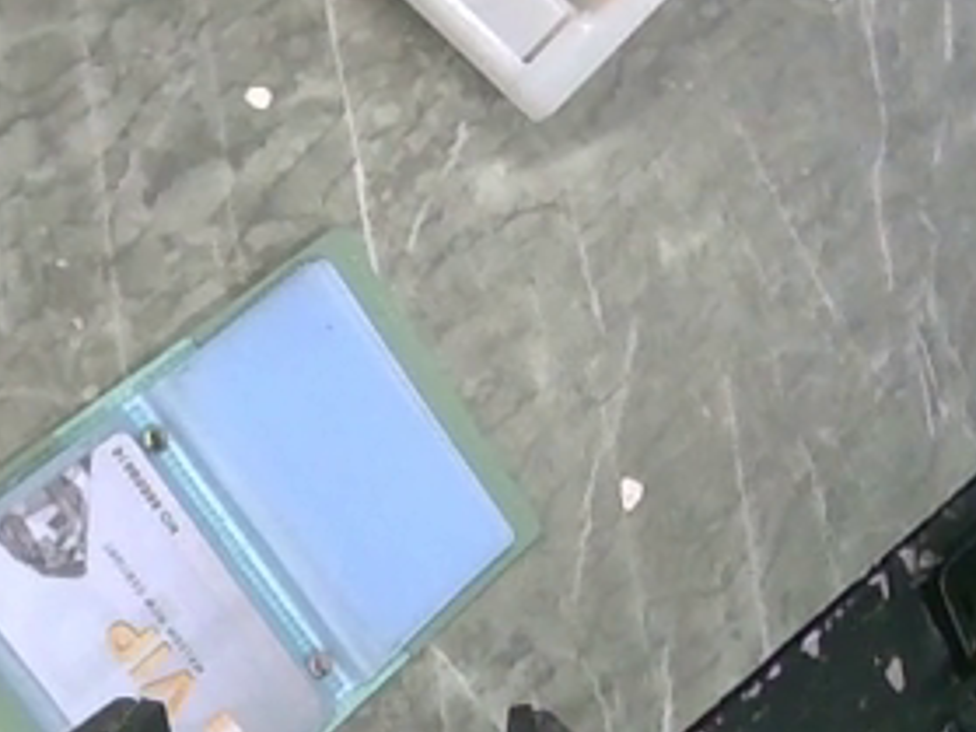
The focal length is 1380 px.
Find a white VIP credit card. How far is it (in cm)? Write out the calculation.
Location: (92, 572)
Edges: (59, 707), (231, 575)
Size in the image = √((231 - 59)² + (707 - 575)²) = 217 px
True size ≈ 5.4 cm
Depth = focal length · true size / size in the image = 1380 · 5.4 / 217 = 34.3 cm
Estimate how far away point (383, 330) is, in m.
0.378
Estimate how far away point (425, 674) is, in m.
0.379
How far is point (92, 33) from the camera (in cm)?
34.6
